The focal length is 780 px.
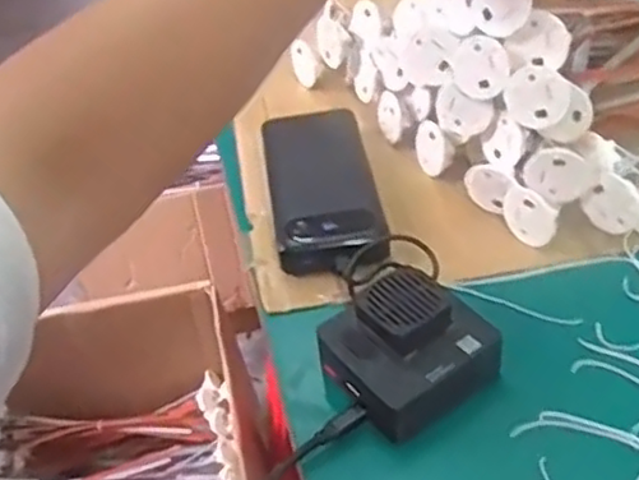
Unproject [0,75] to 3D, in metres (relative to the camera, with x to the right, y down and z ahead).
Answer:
(-0.118, -0.061, 0.285)

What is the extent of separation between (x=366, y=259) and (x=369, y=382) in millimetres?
120

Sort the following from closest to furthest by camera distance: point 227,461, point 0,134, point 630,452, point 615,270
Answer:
1. point 0,134
2. point 630,452
3. point 615,270
4. point 227,461

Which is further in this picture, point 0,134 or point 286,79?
point 286,79

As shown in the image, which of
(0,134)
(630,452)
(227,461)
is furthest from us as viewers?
(227,461)

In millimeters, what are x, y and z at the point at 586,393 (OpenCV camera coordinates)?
(140, 81, 419)

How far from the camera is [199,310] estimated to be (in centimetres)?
111.7

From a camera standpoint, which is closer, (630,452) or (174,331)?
(630,452)

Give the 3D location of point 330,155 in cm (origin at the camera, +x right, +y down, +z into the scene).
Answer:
(0.8, -6.1, 56.5)

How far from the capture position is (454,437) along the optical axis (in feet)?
1.342

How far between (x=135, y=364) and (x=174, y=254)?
182 mm

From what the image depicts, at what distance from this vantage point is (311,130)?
600mm

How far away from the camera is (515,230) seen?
0.507m

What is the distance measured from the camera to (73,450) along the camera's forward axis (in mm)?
1181

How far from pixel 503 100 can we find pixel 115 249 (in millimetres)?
812

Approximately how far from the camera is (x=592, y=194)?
495 millimetres

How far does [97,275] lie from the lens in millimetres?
1184

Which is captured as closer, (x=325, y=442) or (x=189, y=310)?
(x=325, y=442)

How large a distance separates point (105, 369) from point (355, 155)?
0.733 m

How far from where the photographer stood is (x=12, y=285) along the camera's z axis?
256 mm

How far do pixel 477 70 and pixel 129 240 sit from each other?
2.624ft

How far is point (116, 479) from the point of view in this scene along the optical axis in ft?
3.834

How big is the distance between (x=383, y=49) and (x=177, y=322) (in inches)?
24.93
